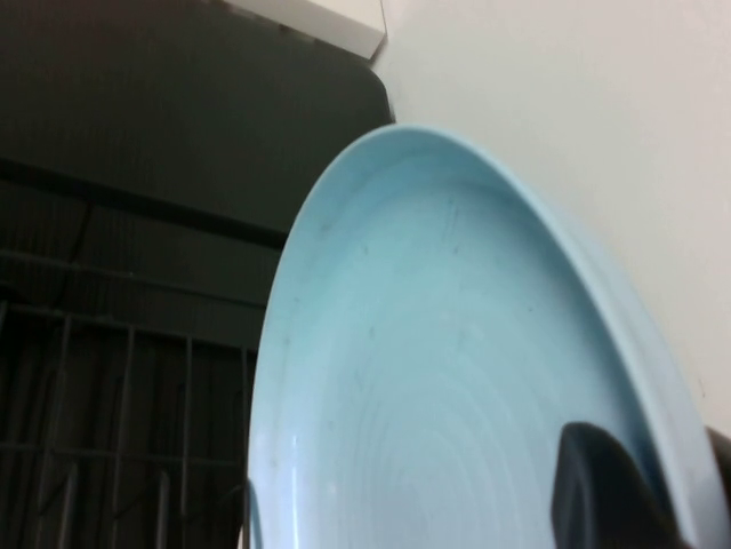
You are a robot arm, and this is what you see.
- Distance from camera: which is greater, the plate near x=457, y=379 or the surface at x=707, y=257?
- The surface at x=707, y=257.
- Is the surface at x=322, y=519 more distant from the camera than 10 centimeters?
- yes
- What's the range from the camera to the surface at x=328, y=152, in cm?
- Around 52.3 centimeters.
- How far back is the surface at x=147, y=45 relative to the surface at x=400, y=213, as seen by the camera, in cm?
- About 28.9 centimeters further away.
- Which is nearest the camera out of the surface at x=283, y=486 and the surface at x=448, y=490?
- The surface at x=448, y=490 is closer to the camera.
